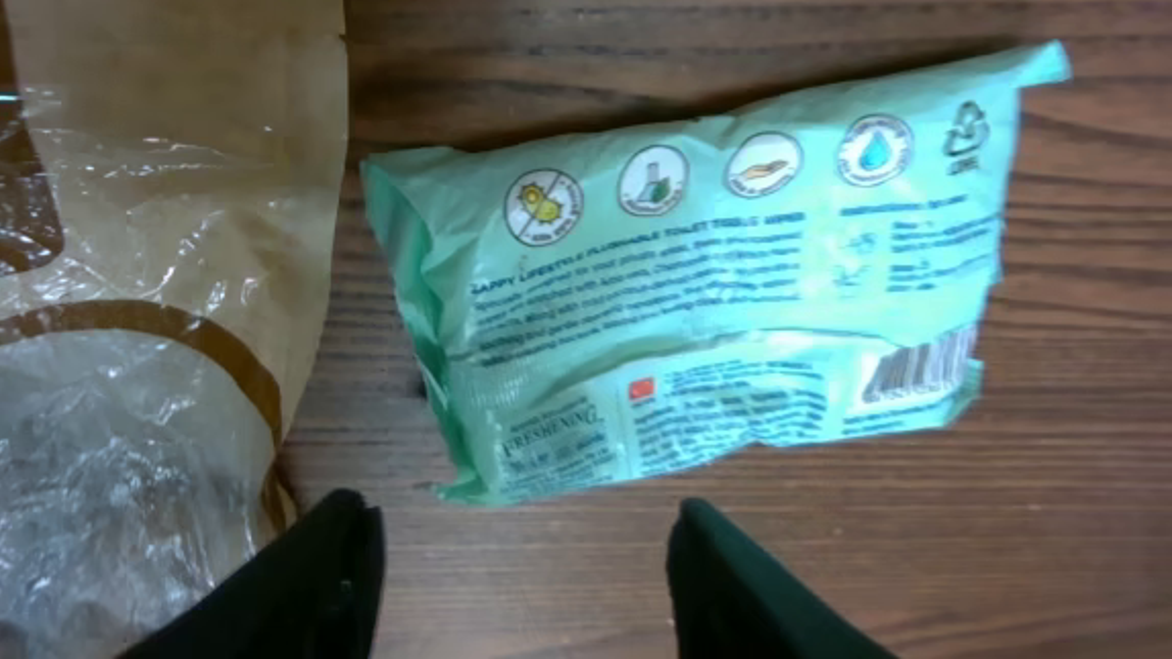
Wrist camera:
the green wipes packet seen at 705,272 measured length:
11.1 cm
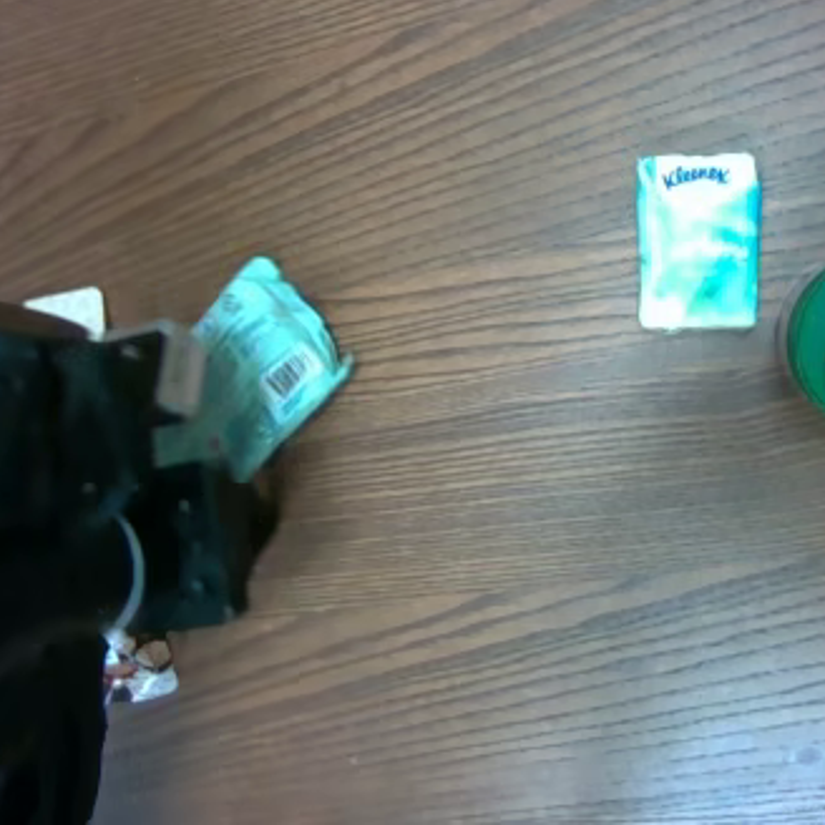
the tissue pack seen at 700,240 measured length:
7.4 cm
